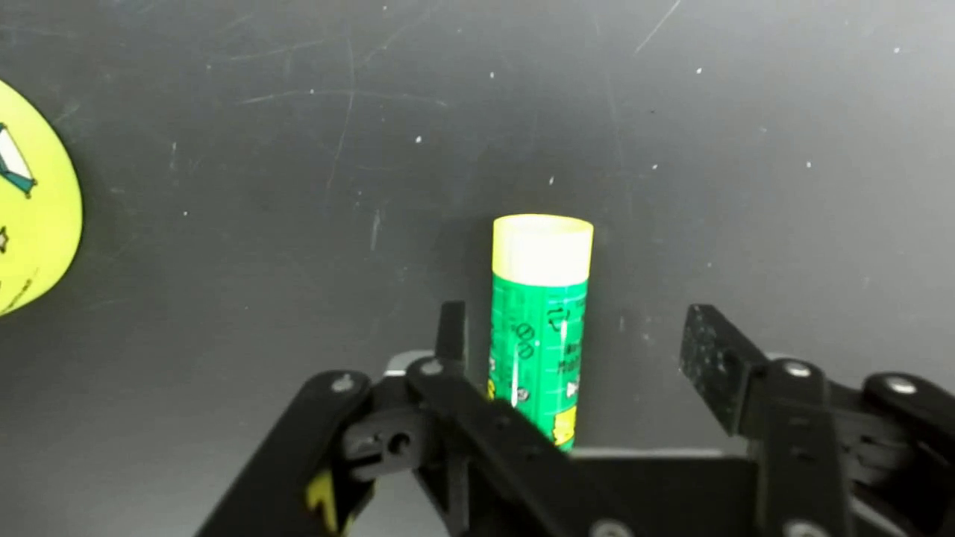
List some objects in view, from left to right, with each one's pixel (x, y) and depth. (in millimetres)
yellow round disc: [41, 207]; 164 mm
green glue stick: [541, 263]; 161 mm

